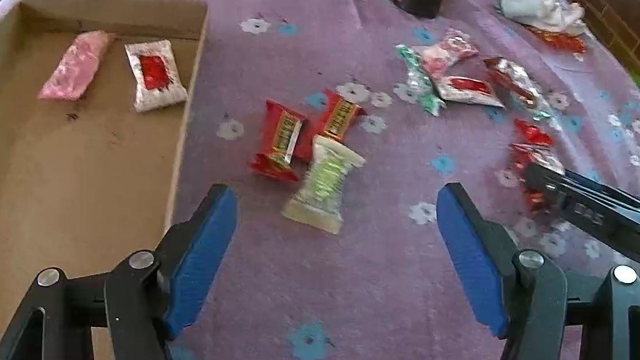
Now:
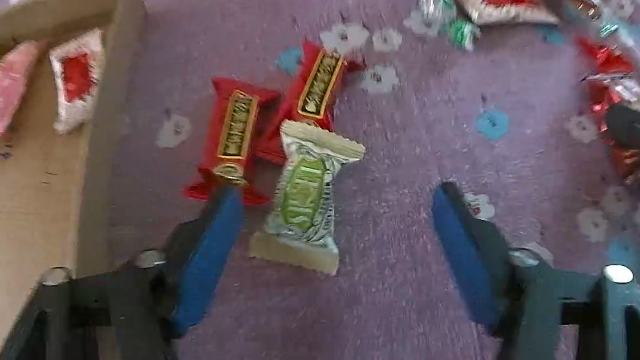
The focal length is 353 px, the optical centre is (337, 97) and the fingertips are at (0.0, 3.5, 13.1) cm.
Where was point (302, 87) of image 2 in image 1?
[327, 117]
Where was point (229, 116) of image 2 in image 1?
[280, 126]
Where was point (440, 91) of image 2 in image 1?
[411, 138]
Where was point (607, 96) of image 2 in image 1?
[526, 158]
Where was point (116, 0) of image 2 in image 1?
[199, 26]
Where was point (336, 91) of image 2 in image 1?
[350, 124]
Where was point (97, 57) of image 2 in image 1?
[170, 62]
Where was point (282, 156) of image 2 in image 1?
[310, 156]
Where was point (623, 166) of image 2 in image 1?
[532, 203]
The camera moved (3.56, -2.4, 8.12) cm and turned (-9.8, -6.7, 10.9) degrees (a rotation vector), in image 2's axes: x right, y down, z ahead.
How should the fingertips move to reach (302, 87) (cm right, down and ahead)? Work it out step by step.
Match in image 1: (327, 117)
Lens distortion: small
Without the rotation = (327, 117) rotated by (9.8, 6.7, -10.9) degrees = (366, 54)
Parallax in x = 366 - 302 = 64 px
Pixels from centre = 366 - 337 = 29 px
Depth = (focal length × move right - pixels from centre × move ahead) / parallax = (353 × 3.56 - 29 × 8.12) / 64 = (1256.68 - 235.48) / 64 = 1021.2 / 64 = 16.0 cm
Right of the camera = (x - centre x) × depth / focal length = (302 - 337) × 16.0 / 353 = -1.6 cm
Down from the camera = (y - centre y) × depth / focal length = (87 - 97) × 16.0 / 353 = -0.5 cm
Offset = (right, down, depth) - fingertips = (-1.6, -0.5, 16.0) - (0.0, 3.5, 13.1) = (-1.6, -4.0, 2.9) cm
Is that point where the fingertips would close? no
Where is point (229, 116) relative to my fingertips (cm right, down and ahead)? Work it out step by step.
Match in image 1: (280, 126)
Lens distortion: small
Without the rotation = (280, 126) rotated by (9.8, 6.7, -10.9) degrees = (322, 72)
Parallax in x = 322 - 229 = 93 px
Pixels from centre = 322 - 337 = -15 px
Depth = (focal length × move right - pixels from centre × move ahead) / parallax = (353 × 3.56 - (-15) × 8.12) / 93 = (1256.68 - (-121.8)) / 93 = 1378.48 / 93 = 14.8 cm
Right of the camera ≈ -4.7 cm
Down from the camera ≈ 0.8 cm
Offset = (right, down, depth) - fingertips = (-4.7, 0.8, 14.8) - (0.0, 3.5, 13.1) = (-4.7, -2.7, 1.7) cm
Is that point where the fingertips would close? no
